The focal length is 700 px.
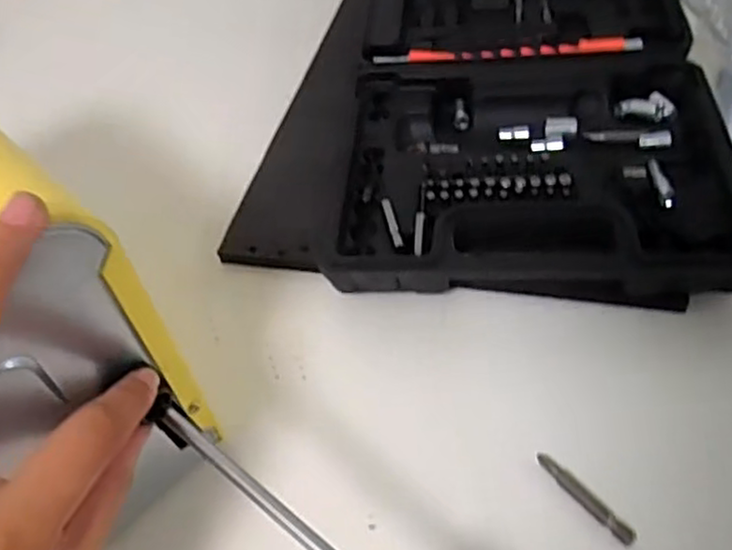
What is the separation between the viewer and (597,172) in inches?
14.97

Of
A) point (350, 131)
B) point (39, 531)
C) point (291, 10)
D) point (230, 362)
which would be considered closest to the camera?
point (39, 531)

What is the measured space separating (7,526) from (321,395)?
6.69 inches

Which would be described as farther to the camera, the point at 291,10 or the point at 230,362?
the point at 291,10

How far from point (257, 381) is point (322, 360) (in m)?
0.03

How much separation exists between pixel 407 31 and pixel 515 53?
0.08m

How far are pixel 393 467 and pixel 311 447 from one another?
0.04 m

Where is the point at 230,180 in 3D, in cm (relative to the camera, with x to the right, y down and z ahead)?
(-8.3, -5.8, 42.8)

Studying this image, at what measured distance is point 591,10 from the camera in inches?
18.91

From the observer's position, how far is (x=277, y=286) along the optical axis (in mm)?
377

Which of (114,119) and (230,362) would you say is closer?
(230,362)

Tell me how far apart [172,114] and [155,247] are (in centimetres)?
11.6

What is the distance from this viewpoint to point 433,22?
49.5 centimetres

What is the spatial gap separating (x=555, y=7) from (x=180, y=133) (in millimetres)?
278

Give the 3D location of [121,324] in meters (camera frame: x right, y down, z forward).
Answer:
(-0.084, 0.017, 0.245)

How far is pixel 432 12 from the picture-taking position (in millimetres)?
503

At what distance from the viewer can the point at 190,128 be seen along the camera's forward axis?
1.508ft

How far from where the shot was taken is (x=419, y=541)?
28.7cm

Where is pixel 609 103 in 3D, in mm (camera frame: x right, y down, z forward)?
(147, -103, 410)

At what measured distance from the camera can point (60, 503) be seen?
0.19 m

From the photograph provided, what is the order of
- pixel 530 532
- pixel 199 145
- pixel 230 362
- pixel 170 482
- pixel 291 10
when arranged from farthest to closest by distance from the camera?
pixel 291 10 → pixel 199 145 → pixel 230 362 → pixel 170 482 → pixel 530 532

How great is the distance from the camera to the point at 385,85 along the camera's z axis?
1.414ft

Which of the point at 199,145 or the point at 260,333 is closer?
the point at 260,333
